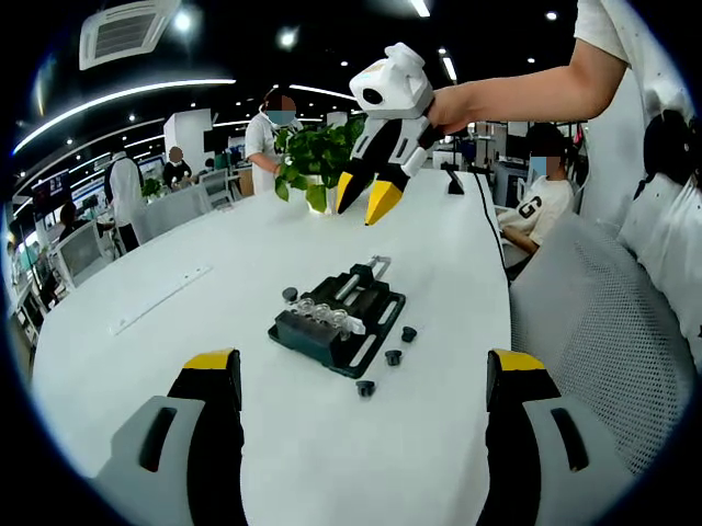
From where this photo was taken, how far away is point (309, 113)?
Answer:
533.9 cm
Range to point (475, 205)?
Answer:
77.1 cm
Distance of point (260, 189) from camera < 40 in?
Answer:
nope
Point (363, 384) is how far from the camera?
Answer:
20.0 cm
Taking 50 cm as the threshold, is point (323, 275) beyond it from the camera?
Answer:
nope
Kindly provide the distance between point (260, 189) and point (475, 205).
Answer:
132.1 cm
